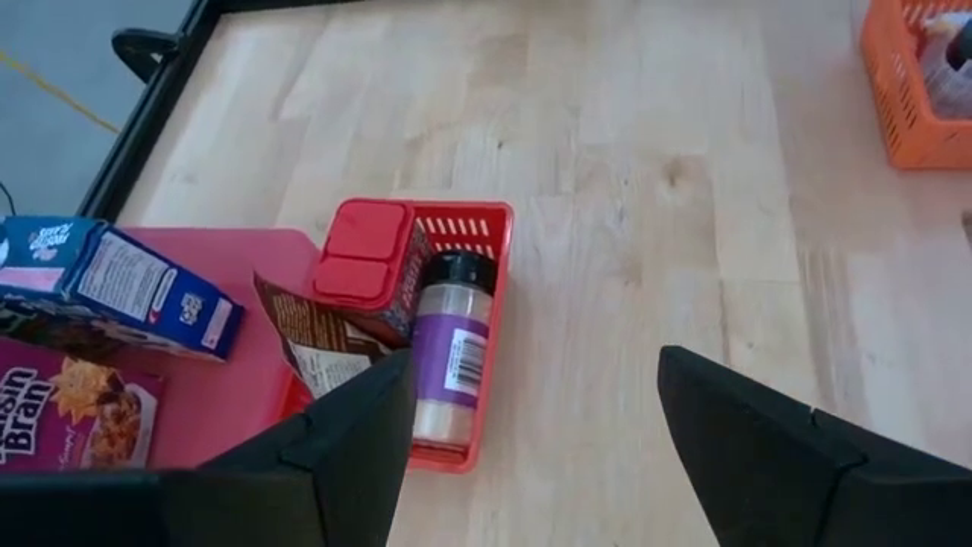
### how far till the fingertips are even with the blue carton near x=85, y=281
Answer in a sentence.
Ignoring sideways offset, the blue carton near x=85, y=281 is ahead of the fingertips along the gripper's axis by 5in.

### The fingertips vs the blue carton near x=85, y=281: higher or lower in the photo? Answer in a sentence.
The fingertips are lower in the photo.

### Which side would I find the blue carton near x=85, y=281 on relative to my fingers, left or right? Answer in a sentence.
The side of the gripper that the blue carton near x=85, y=281 is on is the left.

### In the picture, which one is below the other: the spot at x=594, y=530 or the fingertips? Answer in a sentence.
The spot at x=594, y=530 appears below the fingertips in the picture.

